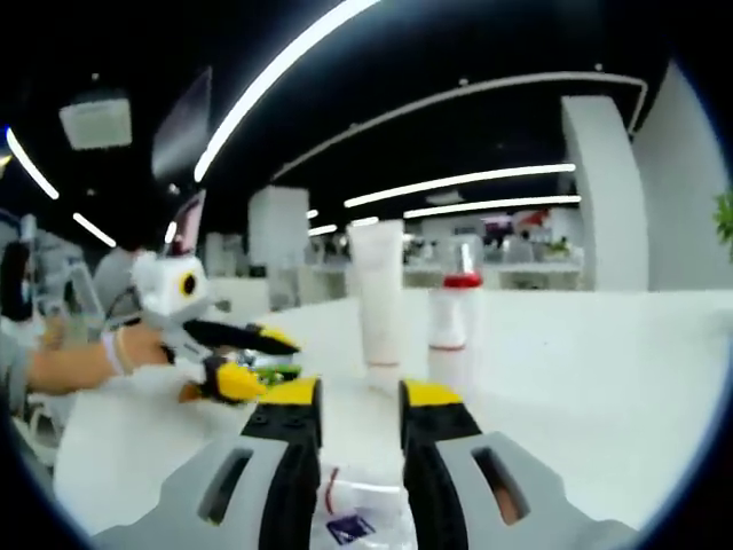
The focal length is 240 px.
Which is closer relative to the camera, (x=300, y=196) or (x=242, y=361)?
(x=242, y=361)

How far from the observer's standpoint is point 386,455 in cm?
15.3

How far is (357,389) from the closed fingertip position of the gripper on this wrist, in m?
0.16

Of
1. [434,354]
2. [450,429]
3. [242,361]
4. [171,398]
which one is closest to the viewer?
[450,429]

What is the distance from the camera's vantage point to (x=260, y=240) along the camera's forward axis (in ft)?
14.14

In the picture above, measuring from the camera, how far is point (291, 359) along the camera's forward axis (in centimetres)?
36.7

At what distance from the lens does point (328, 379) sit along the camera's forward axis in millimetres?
295

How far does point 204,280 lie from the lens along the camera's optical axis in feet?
0.77

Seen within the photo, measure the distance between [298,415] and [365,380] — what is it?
8.85 inches

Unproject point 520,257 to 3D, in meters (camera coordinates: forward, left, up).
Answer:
(2.706, -2.063, 0.228)

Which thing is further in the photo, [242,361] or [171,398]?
[242,361]

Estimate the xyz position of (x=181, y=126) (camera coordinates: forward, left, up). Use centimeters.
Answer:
(61.7, 70.8, 57.8)

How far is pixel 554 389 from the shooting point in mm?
187

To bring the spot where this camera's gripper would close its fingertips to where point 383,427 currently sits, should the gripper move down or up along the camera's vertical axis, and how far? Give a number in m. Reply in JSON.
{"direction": "down", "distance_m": 0.085}

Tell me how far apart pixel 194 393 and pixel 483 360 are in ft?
1.30

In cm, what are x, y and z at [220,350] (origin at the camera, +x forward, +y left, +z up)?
(24.0, 16.6, -8.8)

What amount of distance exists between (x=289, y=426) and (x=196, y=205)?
919 millimetres

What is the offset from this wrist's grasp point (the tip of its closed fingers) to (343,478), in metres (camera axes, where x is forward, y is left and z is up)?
(0.001, 0.026, -0.091)

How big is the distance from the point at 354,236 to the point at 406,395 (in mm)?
193

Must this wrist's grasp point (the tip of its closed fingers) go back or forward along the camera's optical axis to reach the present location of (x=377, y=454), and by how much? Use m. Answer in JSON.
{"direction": "forward", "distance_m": 0.028}

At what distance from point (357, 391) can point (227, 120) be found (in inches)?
119.27

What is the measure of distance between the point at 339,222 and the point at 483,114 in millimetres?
3693

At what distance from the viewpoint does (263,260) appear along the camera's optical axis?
4.31 meters

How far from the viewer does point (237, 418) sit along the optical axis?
0.639ft

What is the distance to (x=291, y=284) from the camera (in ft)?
12.93

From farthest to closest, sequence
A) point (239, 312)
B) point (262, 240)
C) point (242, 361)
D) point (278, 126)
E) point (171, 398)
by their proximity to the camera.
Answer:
point (262, 240), point (278, 126), point (239, 312), point (242, 361), point (171, 398)
